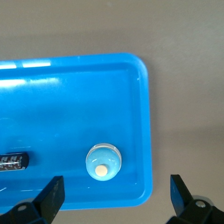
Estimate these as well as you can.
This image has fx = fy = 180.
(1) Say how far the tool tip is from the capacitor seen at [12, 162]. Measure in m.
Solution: 0.240m.
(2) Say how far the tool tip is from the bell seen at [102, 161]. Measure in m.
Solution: 0.142m.
